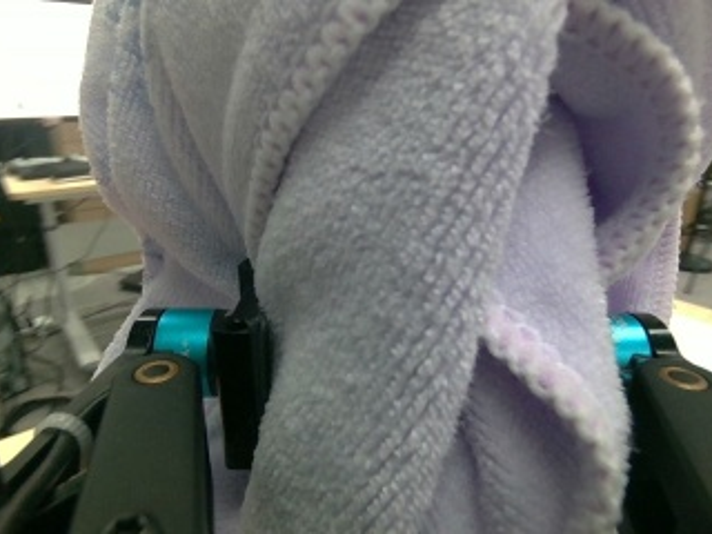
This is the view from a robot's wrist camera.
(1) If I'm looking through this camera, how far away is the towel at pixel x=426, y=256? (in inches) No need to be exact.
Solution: 2 inches.
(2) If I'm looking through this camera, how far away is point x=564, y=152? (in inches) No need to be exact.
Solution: 3 inches.
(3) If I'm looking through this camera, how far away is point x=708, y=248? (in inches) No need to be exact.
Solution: 110 inches.
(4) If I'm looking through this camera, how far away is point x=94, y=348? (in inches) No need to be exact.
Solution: 64 inches.
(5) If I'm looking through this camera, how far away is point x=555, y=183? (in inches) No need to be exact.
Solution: 3 inches.
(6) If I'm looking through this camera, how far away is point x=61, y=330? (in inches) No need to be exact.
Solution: 71 inches.
